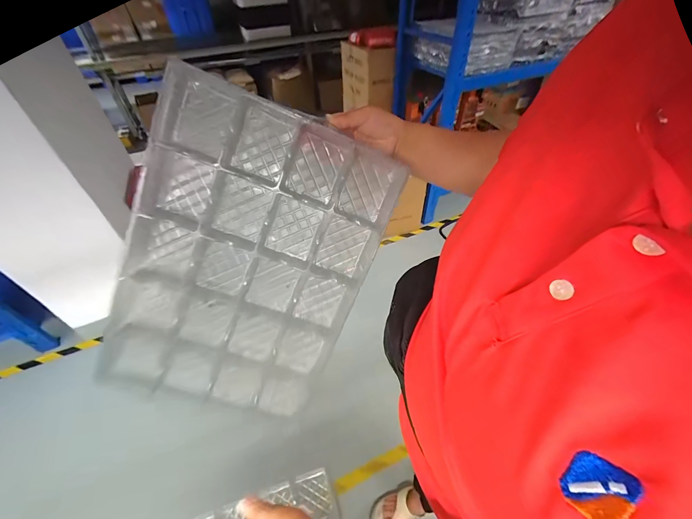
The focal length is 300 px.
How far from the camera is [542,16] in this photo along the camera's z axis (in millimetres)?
1429

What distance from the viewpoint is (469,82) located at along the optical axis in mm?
1418

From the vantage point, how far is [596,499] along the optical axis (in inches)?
4.82

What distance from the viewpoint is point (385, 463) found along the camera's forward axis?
3.559 ft

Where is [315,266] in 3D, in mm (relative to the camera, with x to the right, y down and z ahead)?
(-45, 11, 439)

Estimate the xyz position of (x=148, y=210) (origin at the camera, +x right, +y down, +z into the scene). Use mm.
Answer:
(-259, -64, 389)

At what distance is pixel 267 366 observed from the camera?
0.477 meters

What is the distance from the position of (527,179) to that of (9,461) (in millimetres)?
1644

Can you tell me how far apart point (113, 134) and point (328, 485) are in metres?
2.005

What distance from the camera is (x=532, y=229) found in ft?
0.645

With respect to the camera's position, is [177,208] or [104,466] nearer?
[177,208]

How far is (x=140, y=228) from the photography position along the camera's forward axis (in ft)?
1.279

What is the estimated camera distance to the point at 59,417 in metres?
1.130

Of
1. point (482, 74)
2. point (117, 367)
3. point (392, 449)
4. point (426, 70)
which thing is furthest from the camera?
point (426, 70)

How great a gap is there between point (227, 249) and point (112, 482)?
4.133ft

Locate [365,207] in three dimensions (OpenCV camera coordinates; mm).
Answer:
(29, -75, 429)

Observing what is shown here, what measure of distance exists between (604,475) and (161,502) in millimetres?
1514

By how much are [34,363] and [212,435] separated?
94.7 centimetres

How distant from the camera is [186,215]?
0.400 m

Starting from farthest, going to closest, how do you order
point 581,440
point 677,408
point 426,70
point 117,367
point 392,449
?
1. point 426,70
2. point 392,449
3. point 117,367
4. point 581,440
5. point 677,408

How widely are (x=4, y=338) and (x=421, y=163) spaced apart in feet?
6.110

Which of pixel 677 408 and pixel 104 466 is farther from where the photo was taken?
pixel 104 466

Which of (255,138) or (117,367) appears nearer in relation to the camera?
(255,138)
